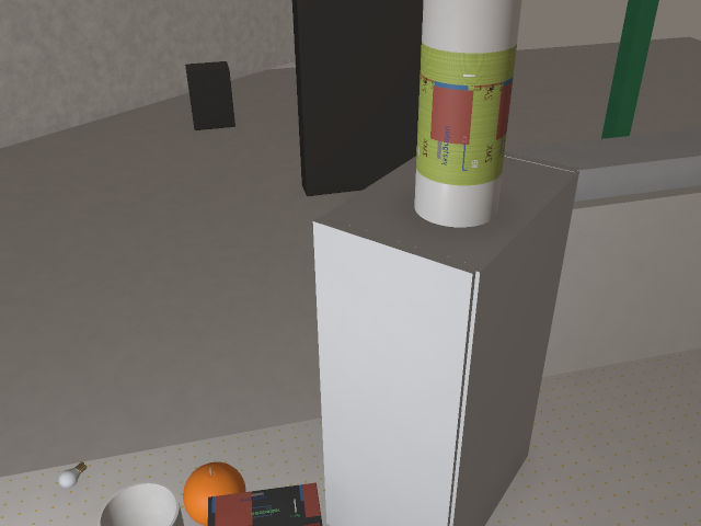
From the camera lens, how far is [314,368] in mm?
2096

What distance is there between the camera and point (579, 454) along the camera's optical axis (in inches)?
35.60

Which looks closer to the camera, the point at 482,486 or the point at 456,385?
the point at 456,385

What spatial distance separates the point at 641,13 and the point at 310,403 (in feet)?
5.418

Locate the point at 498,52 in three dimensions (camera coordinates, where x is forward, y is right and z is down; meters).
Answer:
(0.512, 0.113, -0.161)

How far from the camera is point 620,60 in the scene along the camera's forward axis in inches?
91.62

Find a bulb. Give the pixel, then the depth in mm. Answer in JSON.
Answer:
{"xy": [71, 476], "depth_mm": 856}

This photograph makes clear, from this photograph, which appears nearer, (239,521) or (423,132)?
(423,132)

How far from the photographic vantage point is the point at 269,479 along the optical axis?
0.873 meters

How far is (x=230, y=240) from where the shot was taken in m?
2.795

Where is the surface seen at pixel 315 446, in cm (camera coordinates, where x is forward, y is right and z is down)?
(92.1, -4.7, 25.2)

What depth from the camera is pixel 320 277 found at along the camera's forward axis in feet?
2.052

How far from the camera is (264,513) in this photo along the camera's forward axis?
734 millimetres

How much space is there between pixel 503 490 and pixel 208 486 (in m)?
0.362

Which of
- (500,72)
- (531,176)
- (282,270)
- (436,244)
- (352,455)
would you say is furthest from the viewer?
(282,270)

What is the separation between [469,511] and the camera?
0.723 m

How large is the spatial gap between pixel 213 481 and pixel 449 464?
0.304m

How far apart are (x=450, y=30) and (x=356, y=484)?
48.8 cm
